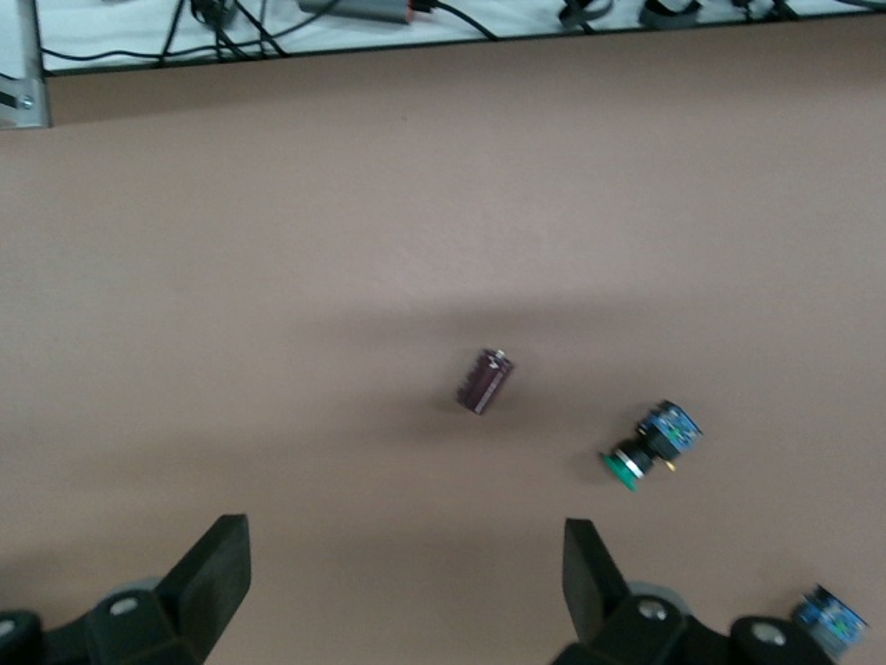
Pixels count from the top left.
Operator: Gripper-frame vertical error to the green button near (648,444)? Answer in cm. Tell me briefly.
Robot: Move the gripper 6.6 centimetres down.
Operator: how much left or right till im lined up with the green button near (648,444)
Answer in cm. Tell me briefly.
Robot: About 18.4 centimetres to the right.
